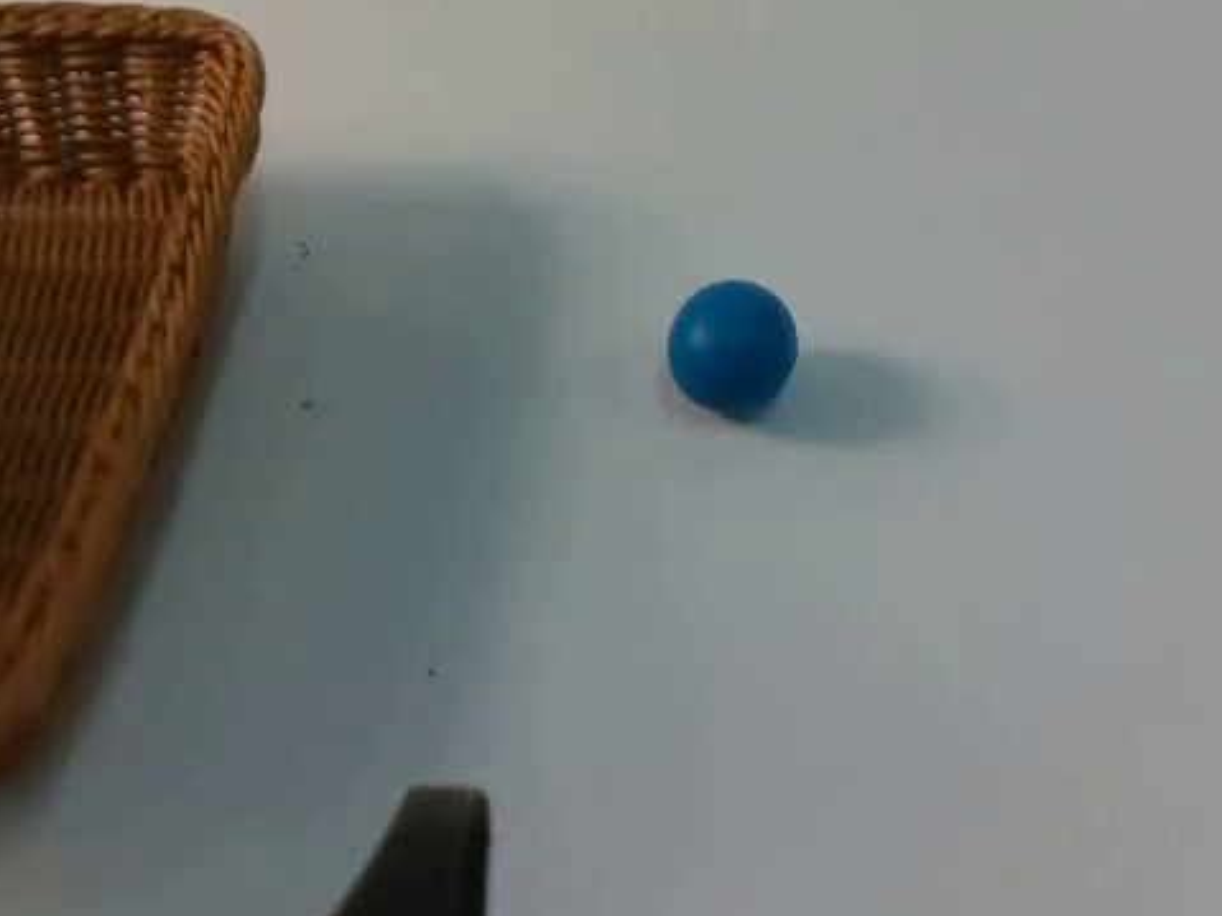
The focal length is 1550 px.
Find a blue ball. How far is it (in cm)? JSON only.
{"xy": [736, 343], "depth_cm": 48.1}
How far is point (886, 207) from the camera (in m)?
0.564
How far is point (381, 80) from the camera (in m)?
0.628
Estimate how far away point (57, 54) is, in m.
0.549
